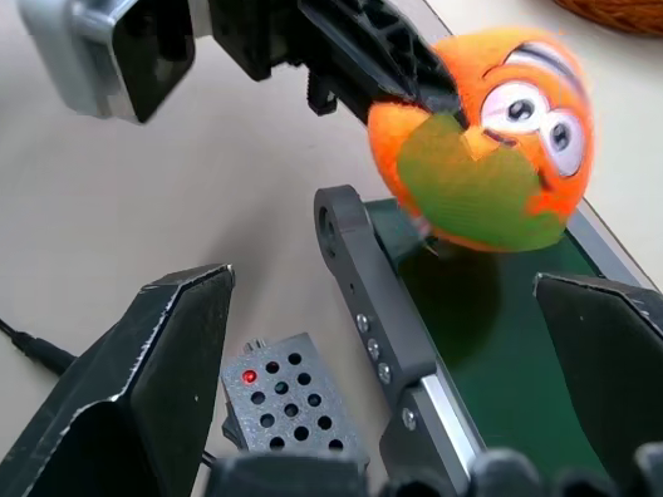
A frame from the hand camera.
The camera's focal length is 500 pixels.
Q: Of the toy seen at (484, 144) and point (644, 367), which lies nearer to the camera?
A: point (644, 367)
